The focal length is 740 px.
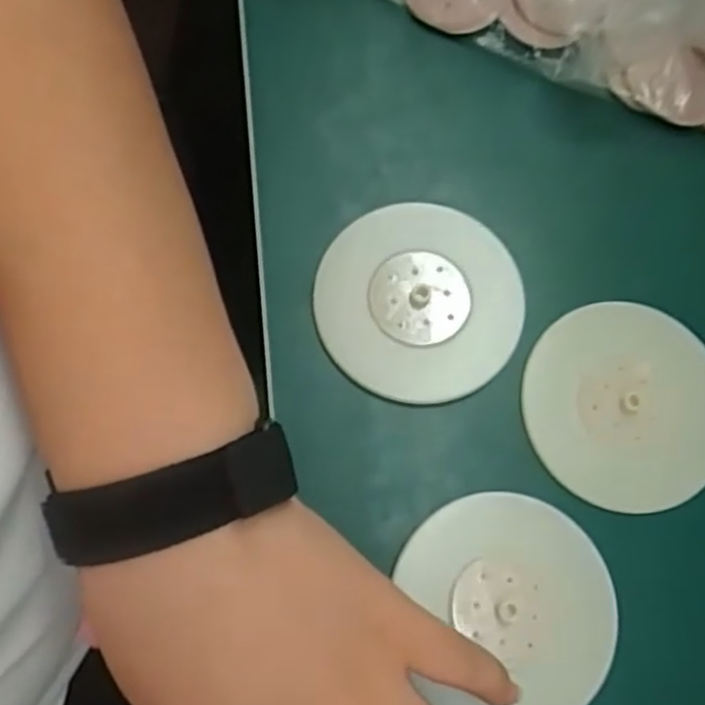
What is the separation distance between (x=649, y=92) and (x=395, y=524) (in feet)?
0.734

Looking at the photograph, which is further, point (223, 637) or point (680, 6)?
point (680, 6)

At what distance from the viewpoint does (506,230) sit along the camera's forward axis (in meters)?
0.321

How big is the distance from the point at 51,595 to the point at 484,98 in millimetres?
276

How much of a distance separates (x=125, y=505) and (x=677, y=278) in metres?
0.246

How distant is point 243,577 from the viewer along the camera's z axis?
208 mm

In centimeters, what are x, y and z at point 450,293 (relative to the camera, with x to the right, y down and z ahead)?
(4.1, -2.4, 30.8)

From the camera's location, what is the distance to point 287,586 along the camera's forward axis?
0.212 m

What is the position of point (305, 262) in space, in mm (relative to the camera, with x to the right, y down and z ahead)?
(-20, -38, 312)

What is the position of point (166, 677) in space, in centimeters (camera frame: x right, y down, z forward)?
(-5.1, 8.9, 20.4)

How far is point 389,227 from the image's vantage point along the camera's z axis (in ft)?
1.039

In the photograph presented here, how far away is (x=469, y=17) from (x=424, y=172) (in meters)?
0.078

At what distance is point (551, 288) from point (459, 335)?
1.82 inches

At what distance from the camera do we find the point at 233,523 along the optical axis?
0.683ft

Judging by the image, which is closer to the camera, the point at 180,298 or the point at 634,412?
the point at 180,298

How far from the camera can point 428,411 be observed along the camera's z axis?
301 millimetres

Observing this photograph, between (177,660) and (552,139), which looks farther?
(552,139)

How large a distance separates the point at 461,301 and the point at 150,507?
0.158m

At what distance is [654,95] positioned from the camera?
0.336 metres

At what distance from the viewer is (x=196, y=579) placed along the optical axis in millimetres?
204

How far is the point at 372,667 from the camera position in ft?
0.721

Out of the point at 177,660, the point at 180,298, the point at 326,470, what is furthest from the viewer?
the point at 326,470

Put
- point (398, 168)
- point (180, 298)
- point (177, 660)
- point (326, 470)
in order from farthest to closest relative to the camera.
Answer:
point (398, 168) > point (326, 470) > point (180, 298) > point (177, 660)
